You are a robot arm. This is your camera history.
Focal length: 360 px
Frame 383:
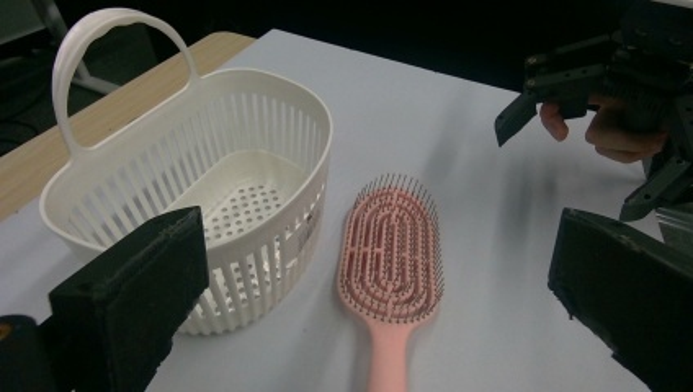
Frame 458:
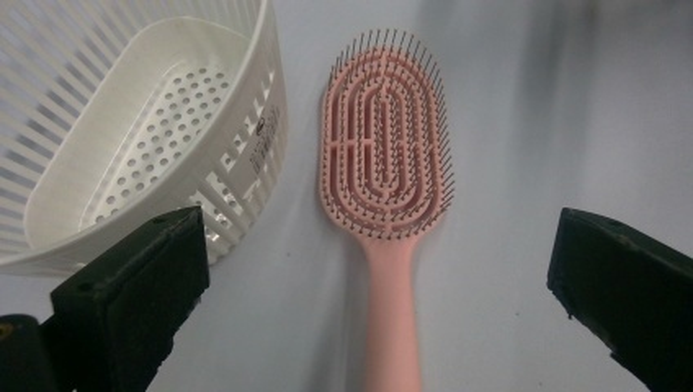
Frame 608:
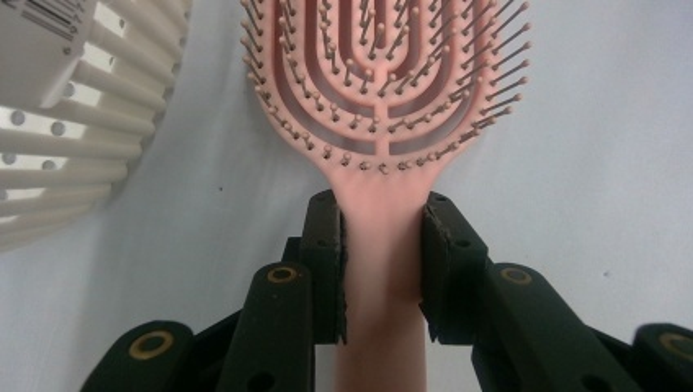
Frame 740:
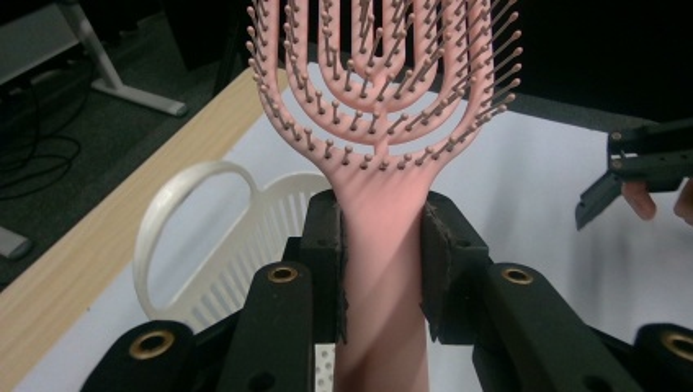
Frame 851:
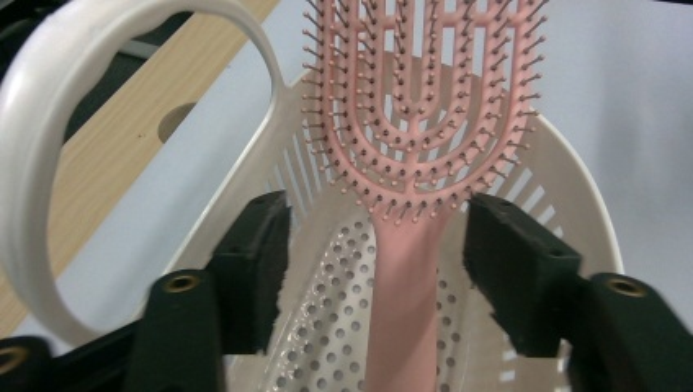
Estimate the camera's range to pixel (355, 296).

Around 18.5 centimetres.

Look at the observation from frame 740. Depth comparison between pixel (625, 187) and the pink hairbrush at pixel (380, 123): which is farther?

Pixel (625, 187).

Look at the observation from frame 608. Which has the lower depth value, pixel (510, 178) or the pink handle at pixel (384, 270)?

The pink handle at pixel (384, 270).

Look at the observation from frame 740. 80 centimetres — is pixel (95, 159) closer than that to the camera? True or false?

False.

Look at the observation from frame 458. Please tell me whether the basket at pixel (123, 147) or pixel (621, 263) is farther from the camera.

The basket at pixel (123, 147).

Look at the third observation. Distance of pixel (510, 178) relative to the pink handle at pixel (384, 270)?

Around 6.3 centimetres.

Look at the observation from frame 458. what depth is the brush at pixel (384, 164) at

Around 20.0 centimetres.

